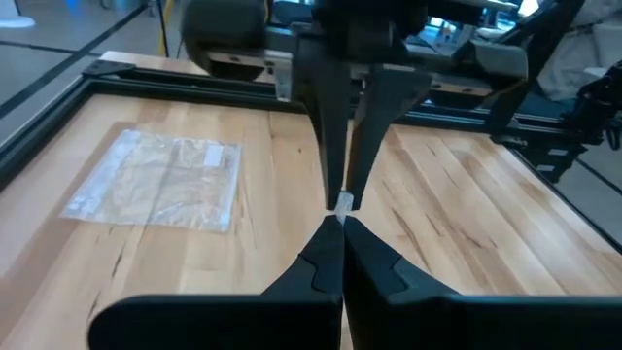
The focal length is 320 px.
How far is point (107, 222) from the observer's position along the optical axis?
0.985 feet

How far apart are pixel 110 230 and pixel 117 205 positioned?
0.03 m

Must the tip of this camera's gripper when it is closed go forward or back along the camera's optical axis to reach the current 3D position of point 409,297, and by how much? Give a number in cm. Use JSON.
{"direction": "back", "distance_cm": 5.3}

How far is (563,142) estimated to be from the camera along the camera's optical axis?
66.5 centimetres

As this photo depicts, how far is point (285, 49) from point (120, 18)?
3.56 metres

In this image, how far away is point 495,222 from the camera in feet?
1.35

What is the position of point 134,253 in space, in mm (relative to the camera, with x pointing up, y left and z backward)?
(-68, 161, -281)

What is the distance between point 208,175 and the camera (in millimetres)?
381

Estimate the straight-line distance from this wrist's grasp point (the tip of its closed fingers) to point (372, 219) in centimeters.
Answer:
27.4

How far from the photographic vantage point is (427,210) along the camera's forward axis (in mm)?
408

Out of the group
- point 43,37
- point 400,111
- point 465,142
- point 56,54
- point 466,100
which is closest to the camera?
point 400,111

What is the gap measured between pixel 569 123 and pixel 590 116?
38 millimetres

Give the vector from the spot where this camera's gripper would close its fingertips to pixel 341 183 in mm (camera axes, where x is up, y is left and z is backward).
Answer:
(16, -5, -62)

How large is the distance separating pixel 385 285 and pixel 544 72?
6.918 ft

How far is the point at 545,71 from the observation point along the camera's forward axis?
5.478 ft

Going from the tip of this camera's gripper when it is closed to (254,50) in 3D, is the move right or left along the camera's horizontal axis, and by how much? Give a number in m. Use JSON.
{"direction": "left", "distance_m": 0.043}

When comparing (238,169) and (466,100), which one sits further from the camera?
(238,169)

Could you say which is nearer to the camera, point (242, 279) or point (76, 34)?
point (242, 279)

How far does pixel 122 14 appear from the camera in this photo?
302.3 cm

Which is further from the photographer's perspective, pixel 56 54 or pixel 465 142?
pixel 56 54

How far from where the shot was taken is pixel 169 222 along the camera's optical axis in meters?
0.32

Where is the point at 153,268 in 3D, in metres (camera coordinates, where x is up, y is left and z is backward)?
(-0.079, 0.140, -0.273)

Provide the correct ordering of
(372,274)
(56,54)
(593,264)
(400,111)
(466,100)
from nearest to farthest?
(372,274) → (400,111) → (466,100) → (593,264) → (56,54)

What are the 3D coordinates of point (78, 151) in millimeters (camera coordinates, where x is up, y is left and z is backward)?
(32, 280, -371)

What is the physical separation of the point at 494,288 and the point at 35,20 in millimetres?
3502

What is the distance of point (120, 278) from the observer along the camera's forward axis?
260 mm

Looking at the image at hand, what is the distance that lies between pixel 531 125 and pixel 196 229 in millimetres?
684
